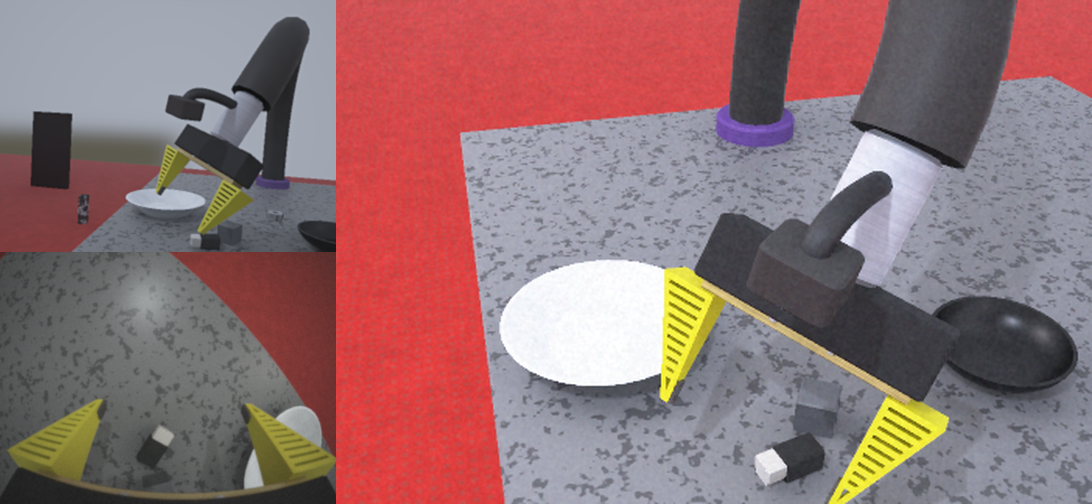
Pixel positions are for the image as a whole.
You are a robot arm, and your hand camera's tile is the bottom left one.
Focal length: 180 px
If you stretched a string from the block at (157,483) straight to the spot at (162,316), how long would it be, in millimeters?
165 mm
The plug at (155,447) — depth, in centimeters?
15.9 cm
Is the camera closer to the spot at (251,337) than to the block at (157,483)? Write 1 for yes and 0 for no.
0
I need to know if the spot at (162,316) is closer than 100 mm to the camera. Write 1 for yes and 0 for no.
0
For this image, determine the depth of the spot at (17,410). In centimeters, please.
15.1 cm
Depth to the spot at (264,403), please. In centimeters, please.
20.0 cm
